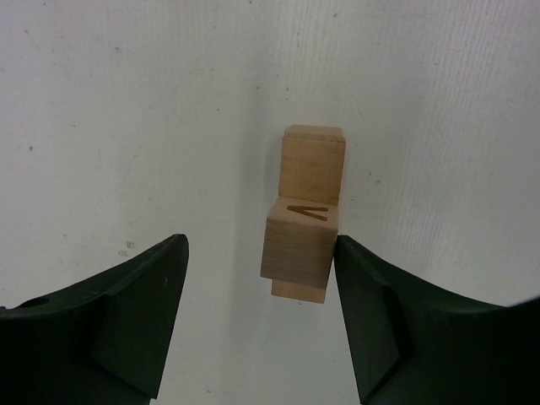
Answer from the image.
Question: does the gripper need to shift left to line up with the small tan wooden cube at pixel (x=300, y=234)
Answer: nope

